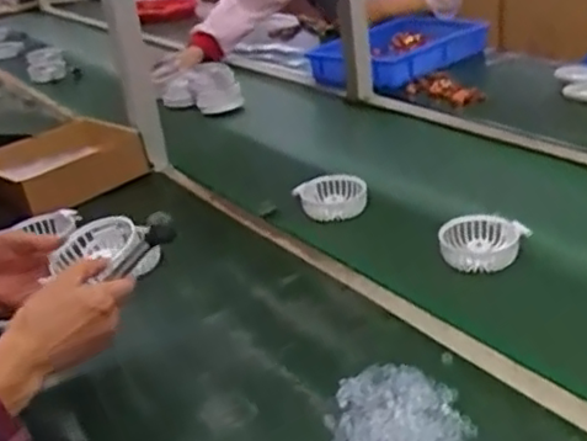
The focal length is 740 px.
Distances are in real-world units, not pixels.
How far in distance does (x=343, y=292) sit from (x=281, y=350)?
4.10 inches

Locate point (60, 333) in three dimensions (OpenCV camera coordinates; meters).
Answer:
(-0.192, 0.093, 0.628)

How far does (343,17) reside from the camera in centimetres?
130.0

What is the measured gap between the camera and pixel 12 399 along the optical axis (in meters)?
0.629

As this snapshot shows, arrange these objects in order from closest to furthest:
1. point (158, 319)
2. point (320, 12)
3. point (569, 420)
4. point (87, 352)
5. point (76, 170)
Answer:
point (569, 420)
point (87, 352)
point (158, 319)
point (76, 170)
point (320, 12)

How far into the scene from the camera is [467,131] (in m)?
1.196

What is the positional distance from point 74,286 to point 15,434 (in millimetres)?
129

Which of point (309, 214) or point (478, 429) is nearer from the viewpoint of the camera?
point (478, 429)

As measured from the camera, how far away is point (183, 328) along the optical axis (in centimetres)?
81.4

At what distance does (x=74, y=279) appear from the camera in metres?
0.690

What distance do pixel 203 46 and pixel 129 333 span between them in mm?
1069

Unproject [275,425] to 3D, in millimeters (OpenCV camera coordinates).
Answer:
(-15, 176, 647)

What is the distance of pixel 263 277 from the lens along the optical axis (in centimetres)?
86.7

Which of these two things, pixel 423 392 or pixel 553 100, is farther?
pixel 553 100

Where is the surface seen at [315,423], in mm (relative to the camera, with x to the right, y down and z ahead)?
(20, 171, 635)

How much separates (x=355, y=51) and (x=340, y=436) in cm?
86.5

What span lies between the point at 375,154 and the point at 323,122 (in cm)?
12.3

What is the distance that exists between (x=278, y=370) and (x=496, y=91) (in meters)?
0.873

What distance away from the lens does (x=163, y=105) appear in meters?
1.531

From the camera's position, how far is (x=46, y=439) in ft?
2.263

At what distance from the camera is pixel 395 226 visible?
0.945 metres

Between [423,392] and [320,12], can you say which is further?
[320,12]

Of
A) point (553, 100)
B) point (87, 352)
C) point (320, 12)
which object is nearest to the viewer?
point (87, 352)
